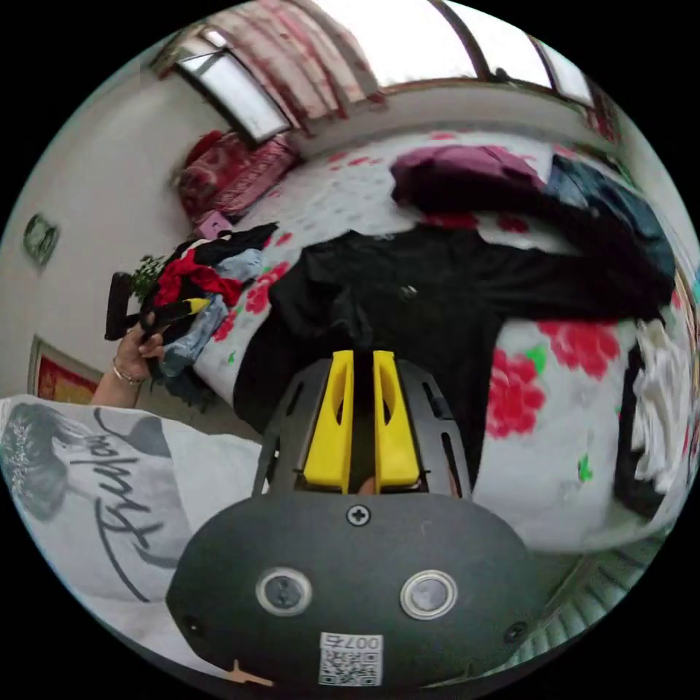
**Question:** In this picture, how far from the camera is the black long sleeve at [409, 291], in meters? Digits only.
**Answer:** 0.417

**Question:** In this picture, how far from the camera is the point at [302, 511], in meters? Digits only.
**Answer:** 0.045

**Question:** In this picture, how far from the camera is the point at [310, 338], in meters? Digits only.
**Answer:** 0.466

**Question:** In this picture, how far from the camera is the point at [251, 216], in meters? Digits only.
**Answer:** 1.315

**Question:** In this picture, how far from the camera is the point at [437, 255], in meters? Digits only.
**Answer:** 0.425

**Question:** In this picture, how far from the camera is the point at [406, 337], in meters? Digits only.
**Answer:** 0.378

